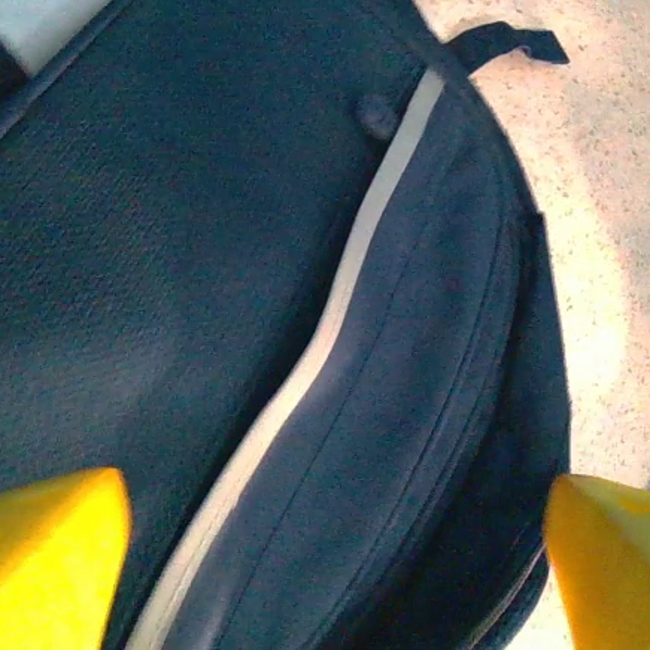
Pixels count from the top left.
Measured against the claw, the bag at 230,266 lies left.
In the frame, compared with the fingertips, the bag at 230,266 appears higher.
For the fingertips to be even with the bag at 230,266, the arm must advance 8.9 cm.
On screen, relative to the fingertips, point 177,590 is lower.
